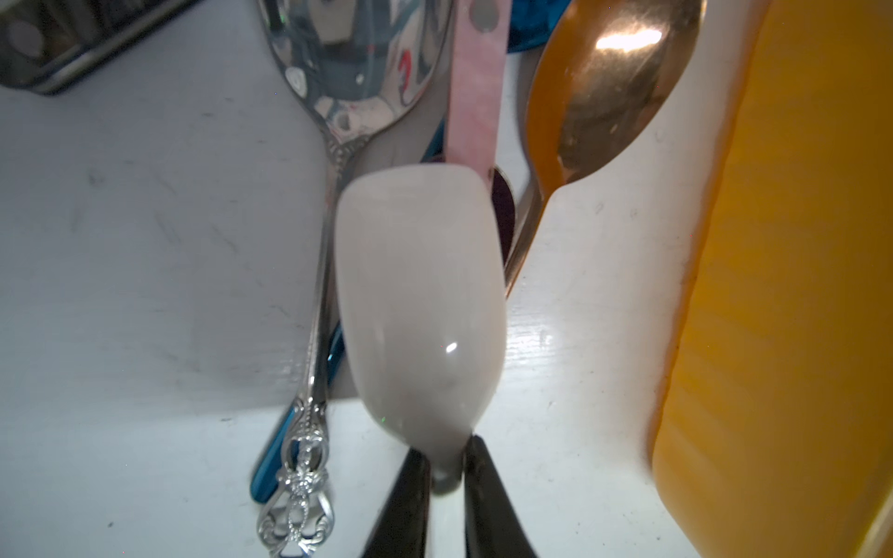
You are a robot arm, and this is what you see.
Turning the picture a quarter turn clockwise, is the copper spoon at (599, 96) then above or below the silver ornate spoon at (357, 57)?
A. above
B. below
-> B
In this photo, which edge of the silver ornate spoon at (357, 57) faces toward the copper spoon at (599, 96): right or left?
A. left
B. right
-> B
